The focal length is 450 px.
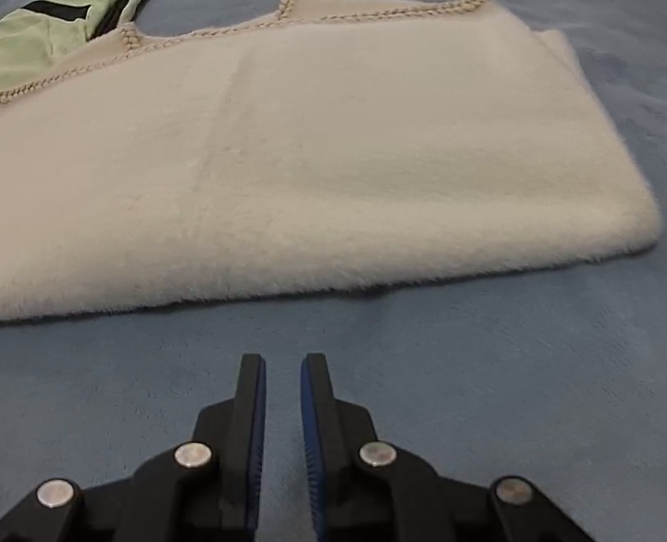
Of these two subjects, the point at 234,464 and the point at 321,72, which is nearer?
the point at 234,464

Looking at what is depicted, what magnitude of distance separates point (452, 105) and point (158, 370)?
0.238 m

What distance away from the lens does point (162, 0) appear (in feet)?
1.610

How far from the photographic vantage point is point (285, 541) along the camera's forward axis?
16.2cm

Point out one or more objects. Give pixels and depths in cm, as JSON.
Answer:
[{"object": "bed", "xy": [608, 369], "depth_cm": 18.3}, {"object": "cream garment", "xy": [271, 155], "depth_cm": 24.7}]

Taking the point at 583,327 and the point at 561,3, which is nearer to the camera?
the point at 583,327

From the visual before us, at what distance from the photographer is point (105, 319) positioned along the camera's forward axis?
0.235m

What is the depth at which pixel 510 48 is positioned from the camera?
0.311m

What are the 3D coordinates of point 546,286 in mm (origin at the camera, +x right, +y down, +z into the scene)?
(109, 9, 213)

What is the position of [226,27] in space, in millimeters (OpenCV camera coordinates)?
(-104, -247, 402)

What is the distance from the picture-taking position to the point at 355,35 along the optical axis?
325 millimetres

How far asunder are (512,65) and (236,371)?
288 millimetres

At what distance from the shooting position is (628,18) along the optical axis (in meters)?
0.355

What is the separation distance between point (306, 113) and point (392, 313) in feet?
0.443

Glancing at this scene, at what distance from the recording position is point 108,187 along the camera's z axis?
0.246 metres

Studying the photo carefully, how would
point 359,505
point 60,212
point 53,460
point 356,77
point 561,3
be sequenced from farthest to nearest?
point 561,3, point 356,77, point 60,212, point 53,460, point 359,505

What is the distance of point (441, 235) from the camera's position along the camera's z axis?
224 mm

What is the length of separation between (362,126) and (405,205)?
0.060 metres
